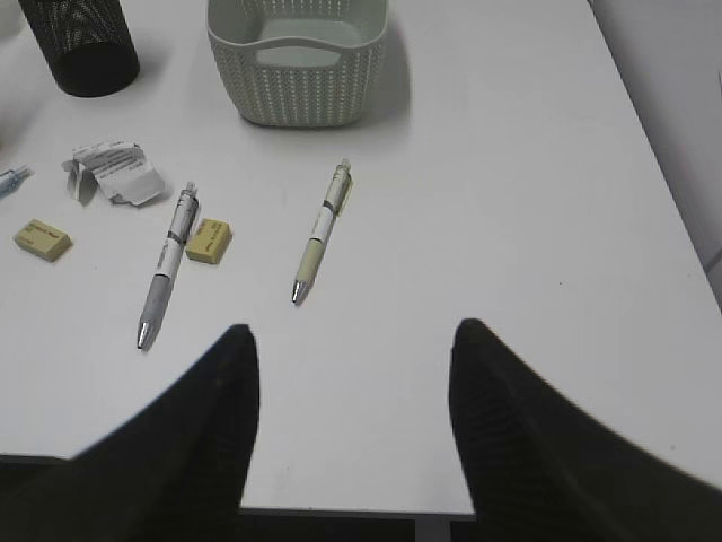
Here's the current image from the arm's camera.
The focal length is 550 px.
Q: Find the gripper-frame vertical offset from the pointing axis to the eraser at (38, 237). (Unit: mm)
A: 84 down
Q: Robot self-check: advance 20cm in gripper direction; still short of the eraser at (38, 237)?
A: yes
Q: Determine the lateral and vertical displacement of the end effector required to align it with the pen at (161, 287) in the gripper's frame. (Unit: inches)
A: 5.1 to the left and 4.2 down
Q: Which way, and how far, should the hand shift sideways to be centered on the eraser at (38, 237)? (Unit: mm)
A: 224 to the left
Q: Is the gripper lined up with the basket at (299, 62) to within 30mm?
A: no
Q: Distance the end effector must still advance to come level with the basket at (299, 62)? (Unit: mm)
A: 385
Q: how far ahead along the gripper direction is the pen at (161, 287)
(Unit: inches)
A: 9.5
